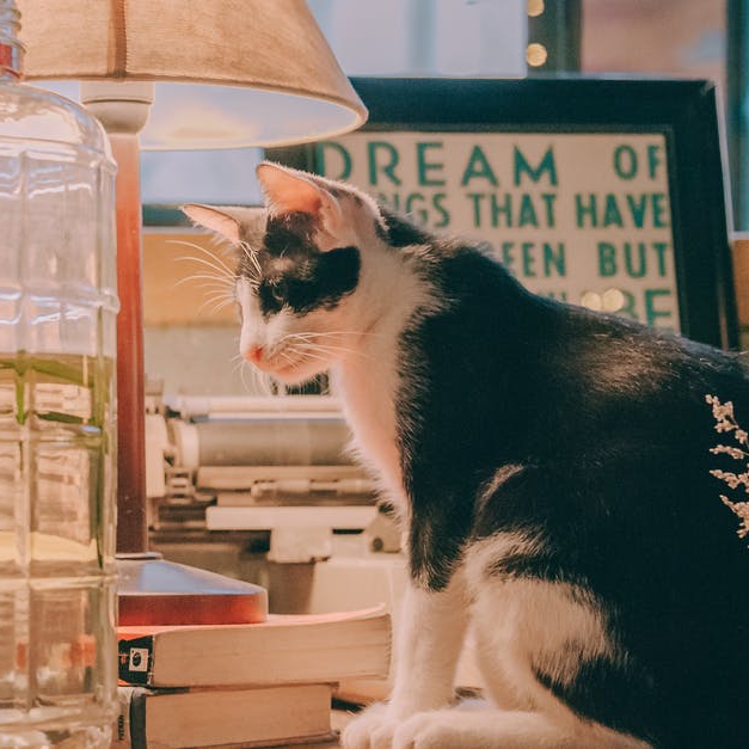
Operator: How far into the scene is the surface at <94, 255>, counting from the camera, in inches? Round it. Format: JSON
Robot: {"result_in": 47}
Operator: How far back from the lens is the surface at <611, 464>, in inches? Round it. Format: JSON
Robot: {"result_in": 49}
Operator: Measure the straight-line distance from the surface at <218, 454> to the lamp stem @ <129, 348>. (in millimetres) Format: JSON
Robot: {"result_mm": 337}
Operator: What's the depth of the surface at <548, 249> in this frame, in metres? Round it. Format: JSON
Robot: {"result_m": 1.95}
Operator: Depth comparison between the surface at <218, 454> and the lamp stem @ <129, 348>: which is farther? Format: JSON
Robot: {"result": "surface at <218, 454>"}
